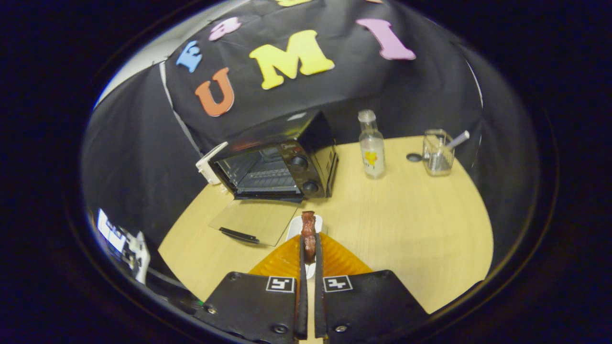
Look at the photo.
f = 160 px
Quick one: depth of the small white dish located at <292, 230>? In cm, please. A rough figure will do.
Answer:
30 cm
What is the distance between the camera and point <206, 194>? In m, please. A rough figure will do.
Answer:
0.71 m
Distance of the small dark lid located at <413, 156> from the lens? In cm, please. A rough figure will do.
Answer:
40 cm
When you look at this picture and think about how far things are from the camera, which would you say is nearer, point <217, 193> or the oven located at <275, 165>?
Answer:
The oven located at <275, 165>
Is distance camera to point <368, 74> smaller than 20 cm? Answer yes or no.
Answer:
No
